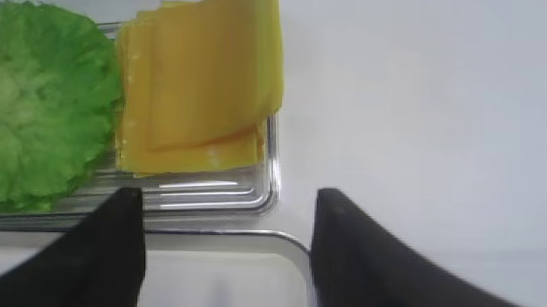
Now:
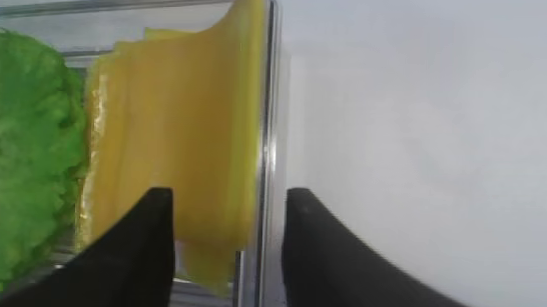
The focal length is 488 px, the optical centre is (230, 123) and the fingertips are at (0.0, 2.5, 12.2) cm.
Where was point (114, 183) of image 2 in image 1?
[149, 113]
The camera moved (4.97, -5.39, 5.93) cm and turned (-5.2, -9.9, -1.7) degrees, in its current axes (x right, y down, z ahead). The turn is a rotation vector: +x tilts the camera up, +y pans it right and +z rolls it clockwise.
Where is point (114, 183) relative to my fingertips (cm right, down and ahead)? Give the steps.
Match in image 1: (149, 113)
Lens distortion: small
Corrected for the turn = (149, 113) rotated by (5.2, 9.9, 1.7) degrees = (235, 68)
Parallax in x = 235 - 114 = 121 px
Pixels from centre = 235 - 230 = 5 px
Depth = (focal length × move right - pixels from centre × move ahead) / parallax = (488 × 4.97 - 5 × 5.93) / 121 = (2425.36 - 29.65) / 121 = 2395.71 / 121 = 19.8 cm
Right of the camera = (x - centre x) × depth / focal length = (114 - 230) × 19.8 / 488 = -4.7 cm
Down from the camera = (y - centre y) × depth / focal length = (183 - 123) × 19.8 / 488 = 2.4 cm
From the fingertips = (right, down, depth) - fingertips = (-4.7, 2.4, 19.8) - (0.0, 2.5, 12.2) = (-4.7, -0.1, 7.6) cm
If I closed now, would that point be between the fingertips? no
